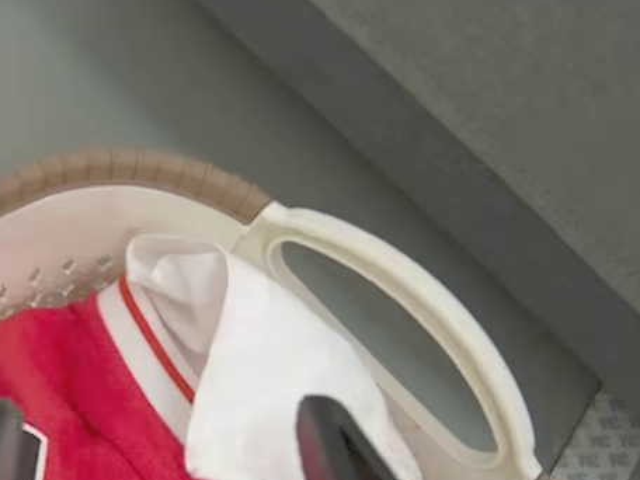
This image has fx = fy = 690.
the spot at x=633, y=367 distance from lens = 0.36 m.
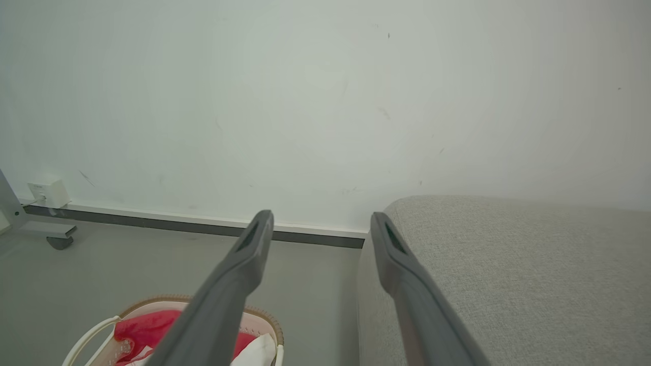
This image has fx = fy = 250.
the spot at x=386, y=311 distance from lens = 0.31 m.
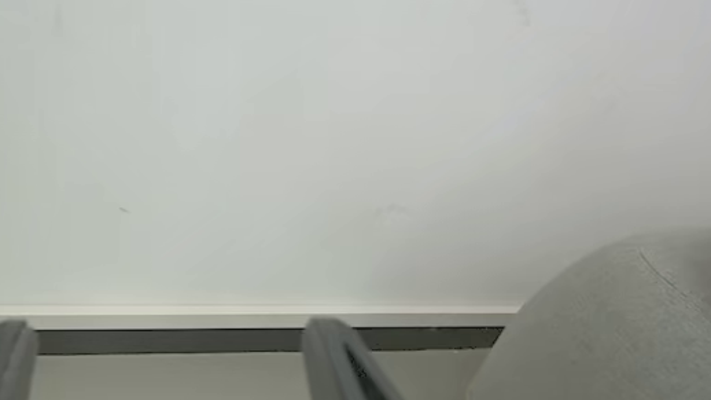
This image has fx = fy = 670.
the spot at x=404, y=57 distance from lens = 0.70 m.
